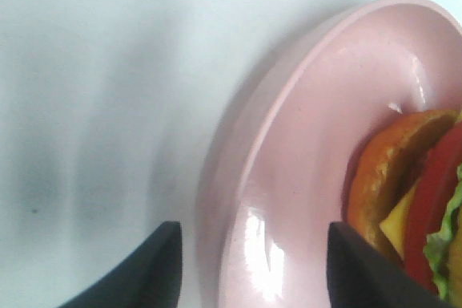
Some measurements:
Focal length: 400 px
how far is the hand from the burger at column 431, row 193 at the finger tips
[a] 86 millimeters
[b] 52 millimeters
[a]
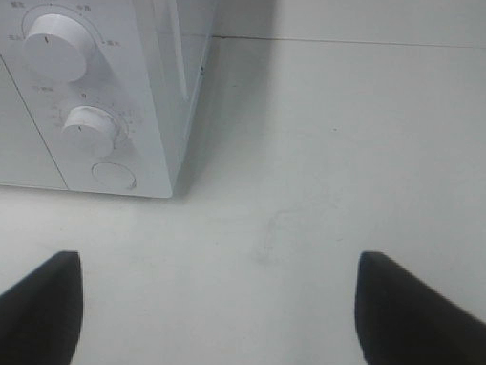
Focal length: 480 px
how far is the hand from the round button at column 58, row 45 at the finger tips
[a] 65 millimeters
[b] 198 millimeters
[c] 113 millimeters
[b]
